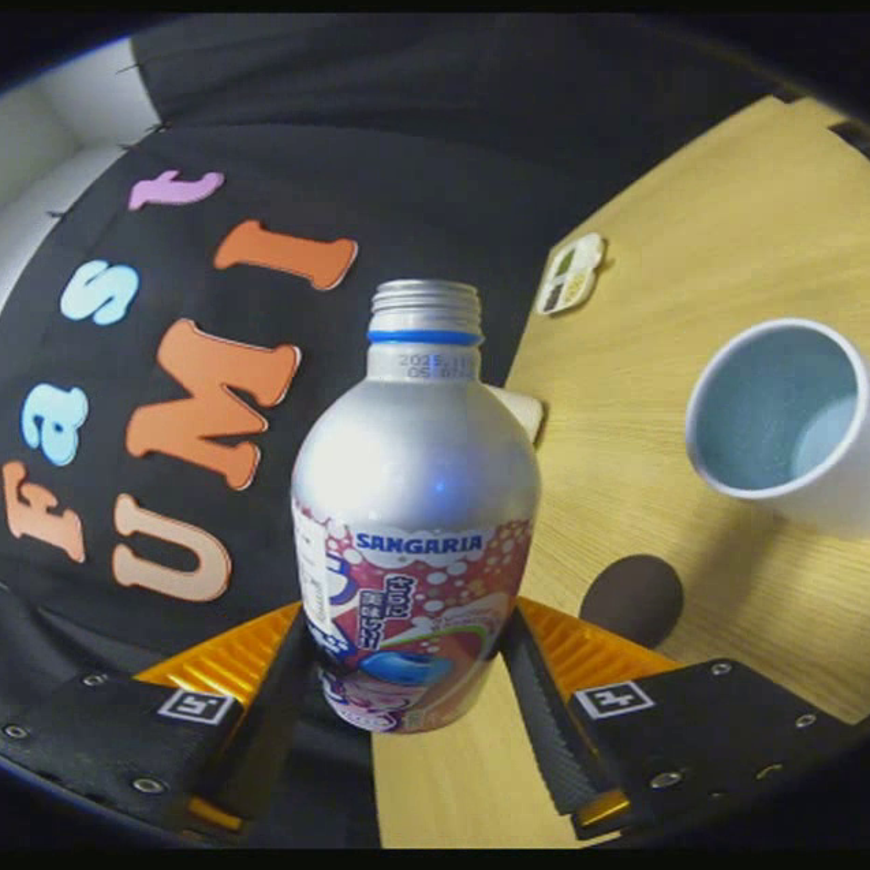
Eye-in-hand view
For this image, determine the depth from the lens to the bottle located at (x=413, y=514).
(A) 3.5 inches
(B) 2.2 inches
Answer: (A) 3.5 inches
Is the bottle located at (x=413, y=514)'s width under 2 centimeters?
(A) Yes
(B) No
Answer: (B) No
